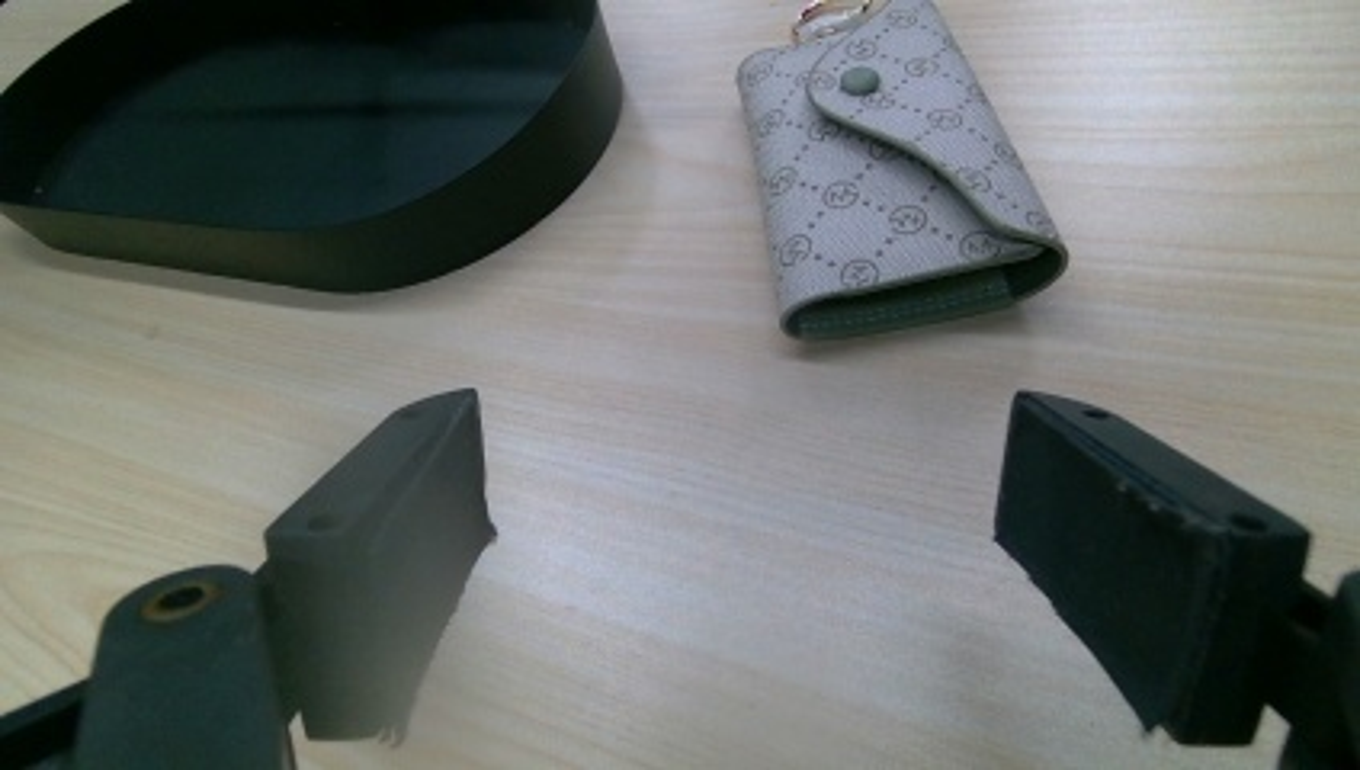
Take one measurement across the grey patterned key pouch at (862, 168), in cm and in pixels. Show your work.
Physical size ≈ 6.0 cm
Edges: (762, 187), (1008, 142)
Apparent size = √((1008 − 762)² + (187 − 142)²) = 250 px
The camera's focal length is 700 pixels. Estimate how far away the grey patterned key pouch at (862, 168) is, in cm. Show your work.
Distance = focal length × physical size ÷ apparent size = 700 × 6.0 ÷ 250 = 16.8 cm
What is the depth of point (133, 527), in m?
0.195
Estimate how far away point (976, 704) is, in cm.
12.7
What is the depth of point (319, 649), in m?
0.065
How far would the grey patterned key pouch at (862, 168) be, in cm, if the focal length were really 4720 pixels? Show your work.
Distance = focal length × physical size ÷ apparent size = 4720 × 6.0 ÷ 250 = 113.3 cm
